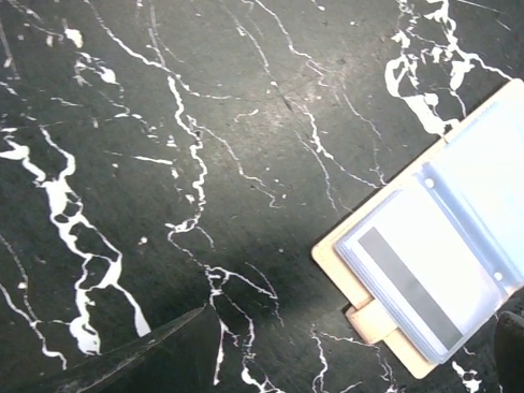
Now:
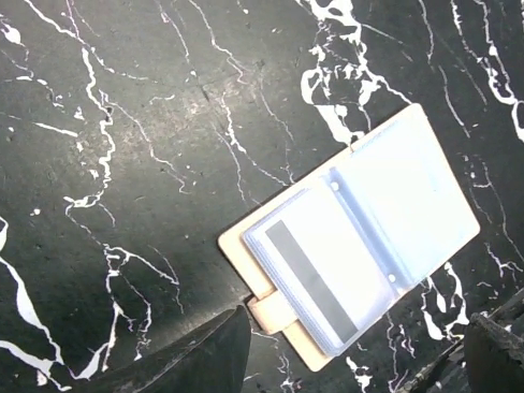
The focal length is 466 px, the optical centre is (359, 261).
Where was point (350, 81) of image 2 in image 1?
[439, 64]
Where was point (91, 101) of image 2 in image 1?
[181, 127]
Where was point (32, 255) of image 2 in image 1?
[144, 280]
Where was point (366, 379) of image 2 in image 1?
[475, 384]
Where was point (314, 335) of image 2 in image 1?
[415, 342]
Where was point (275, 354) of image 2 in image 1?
[377, 363]
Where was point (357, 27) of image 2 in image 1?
[443, 2]
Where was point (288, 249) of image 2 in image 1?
[383, 256]
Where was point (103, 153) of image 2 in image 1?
[196, 177]
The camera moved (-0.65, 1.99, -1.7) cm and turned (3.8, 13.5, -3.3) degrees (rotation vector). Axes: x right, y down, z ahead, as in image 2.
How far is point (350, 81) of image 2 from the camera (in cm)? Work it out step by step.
Same point in image 1: (439, 64)
Lens distortion: small
Corrected for the turn = (439, 64) rotated by (-3.8, -13.5, 3.3) degrees = (338, 104)
Parallax in y = 104 - 81 = 23 px
Pixels from centre = 104 - 261 = -157 px
Depth = (focal length * move down - pixels from centre * move ahead) / parallax = (466 * 1.99 - (-157) * (-1.7)) / 23 = (927.34 - 266.9) / 23 = 660.44 / 23 = 28.7 cm
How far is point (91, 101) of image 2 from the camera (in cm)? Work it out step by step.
Same point in image 1: (181, 127)
Lens distortion: small
Corrected for the turn = (181, 127) rotated by (-3.8, -13.5, 3.3) degrees = (54, 131)
Parallax in x = 54 - 91 = -37 px
Pixels from centre = 54 - 359 = -305 px
Depth = (focal length * move right - pixels from centre * move ahead) / parallax = (466 * (-0.65) - (-305) * (-1.7)) / (-37) = (-302.9 - 518.5) / (-37) = -821.4 / (-37) = 22.2 cm
